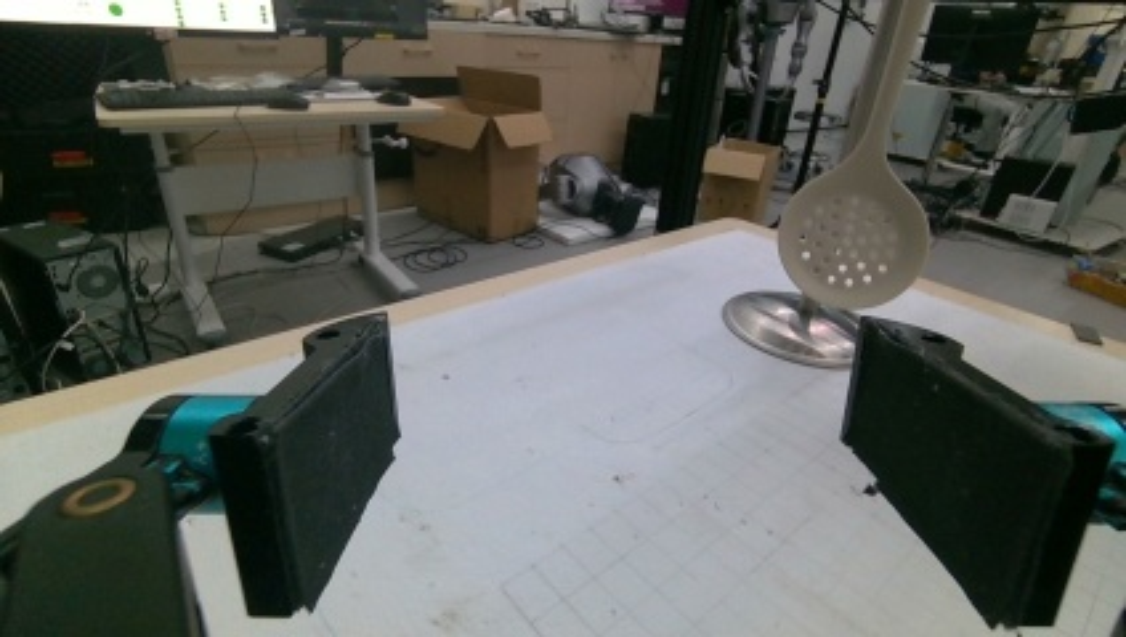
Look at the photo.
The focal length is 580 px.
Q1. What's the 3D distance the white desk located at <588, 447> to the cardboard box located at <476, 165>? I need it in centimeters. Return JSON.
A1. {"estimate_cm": 214.2}

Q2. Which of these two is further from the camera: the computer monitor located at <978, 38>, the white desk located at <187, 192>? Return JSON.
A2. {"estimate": "computer monitor"}

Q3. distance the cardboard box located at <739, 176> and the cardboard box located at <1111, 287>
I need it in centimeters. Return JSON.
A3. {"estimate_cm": 160.8}

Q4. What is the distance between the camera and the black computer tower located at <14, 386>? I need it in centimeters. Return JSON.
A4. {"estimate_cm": 129.9}

